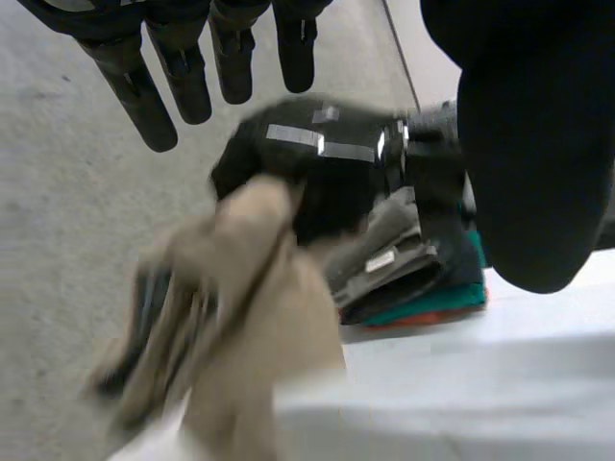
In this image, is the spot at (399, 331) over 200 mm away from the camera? yes
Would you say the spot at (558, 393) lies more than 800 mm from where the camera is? no
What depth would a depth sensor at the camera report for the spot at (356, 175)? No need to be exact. 211 mm
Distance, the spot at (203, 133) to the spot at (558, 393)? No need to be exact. 821 mm
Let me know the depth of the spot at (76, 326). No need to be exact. 579 mm
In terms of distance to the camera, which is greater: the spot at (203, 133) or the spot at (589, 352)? the spot at (203, 133)
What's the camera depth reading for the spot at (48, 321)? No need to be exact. 549 mm
